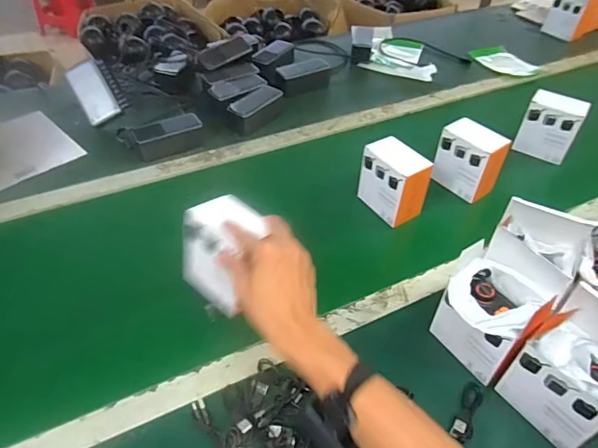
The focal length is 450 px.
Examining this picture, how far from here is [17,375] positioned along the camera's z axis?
866mm

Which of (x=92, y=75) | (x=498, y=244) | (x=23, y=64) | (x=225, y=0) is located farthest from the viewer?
(x=225, y=0)

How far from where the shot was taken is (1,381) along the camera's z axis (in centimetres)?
85.4

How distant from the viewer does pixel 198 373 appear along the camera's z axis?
550 millimetres

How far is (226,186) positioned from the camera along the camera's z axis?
860 millimetres

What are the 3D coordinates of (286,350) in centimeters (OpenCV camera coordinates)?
(-1.2, 12.3, 43.3)

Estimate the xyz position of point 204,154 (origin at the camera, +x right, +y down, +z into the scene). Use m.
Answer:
(-0.185, -0.135, 0.874)

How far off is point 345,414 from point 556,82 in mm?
1088

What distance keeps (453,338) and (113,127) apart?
760mm

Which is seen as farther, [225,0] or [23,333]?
[225,0]

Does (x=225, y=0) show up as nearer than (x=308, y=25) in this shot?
No

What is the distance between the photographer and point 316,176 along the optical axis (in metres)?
0.886

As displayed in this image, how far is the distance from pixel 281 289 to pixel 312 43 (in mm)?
999

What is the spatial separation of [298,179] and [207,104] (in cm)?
26.2

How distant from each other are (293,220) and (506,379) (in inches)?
18.46

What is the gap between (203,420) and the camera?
50.2 centimetres

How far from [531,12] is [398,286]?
1.271 metres

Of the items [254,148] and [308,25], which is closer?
[254,148]

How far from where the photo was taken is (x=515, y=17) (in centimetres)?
143.9

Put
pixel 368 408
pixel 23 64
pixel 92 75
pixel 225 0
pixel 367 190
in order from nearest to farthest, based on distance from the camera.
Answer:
pixel 368 408
pixel 367 190
pixel 92 75
pixel 23 64
pixel 225 0

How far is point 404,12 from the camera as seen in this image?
2093 millimetres

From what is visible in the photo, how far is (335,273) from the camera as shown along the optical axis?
2.789 ft

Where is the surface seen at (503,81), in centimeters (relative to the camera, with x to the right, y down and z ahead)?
(51.3, -35.7, 112.0)
